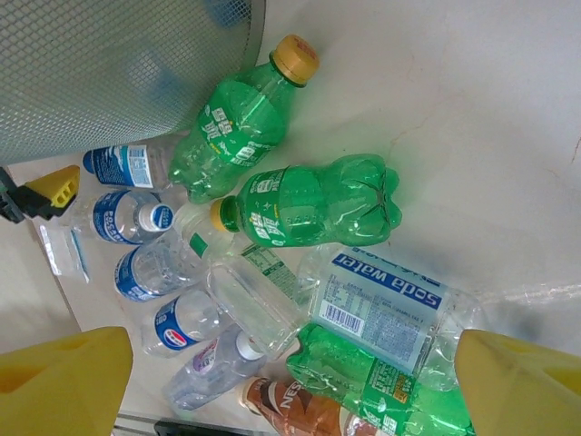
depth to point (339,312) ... 24.7 centimetres.
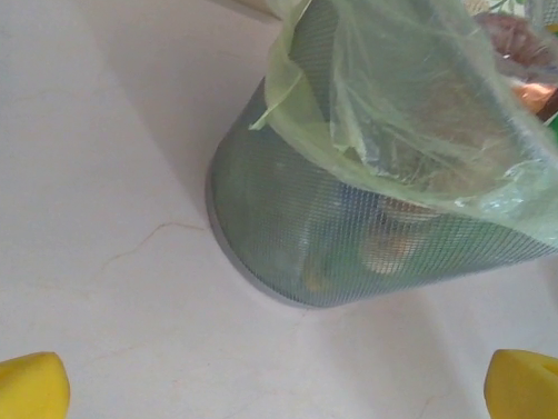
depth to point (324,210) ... 27.8 centimetres.
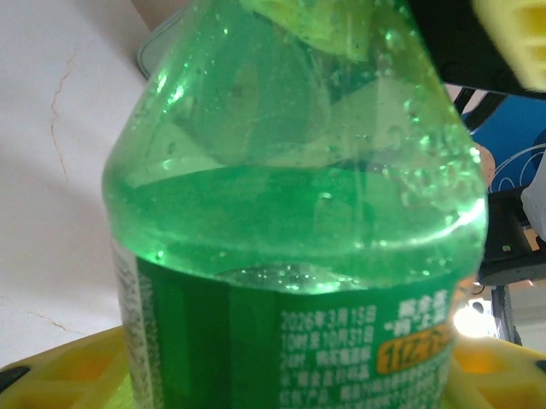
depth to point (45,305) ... 29.8 centimetres.
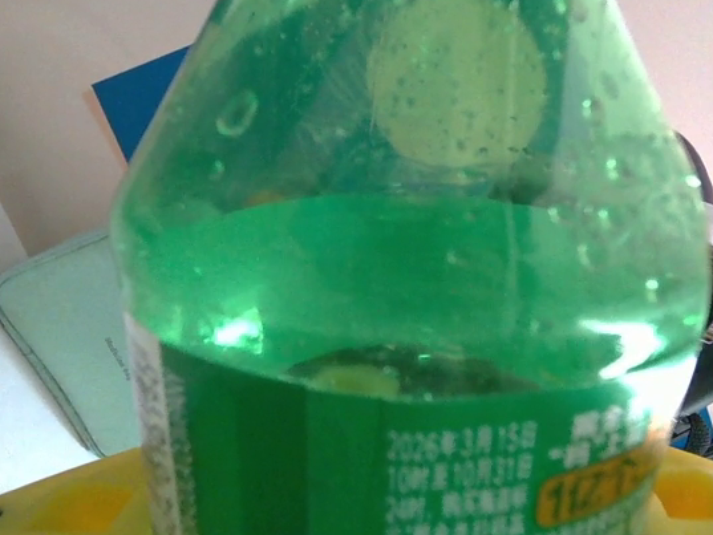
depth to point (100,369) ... 56.3 centimetres.
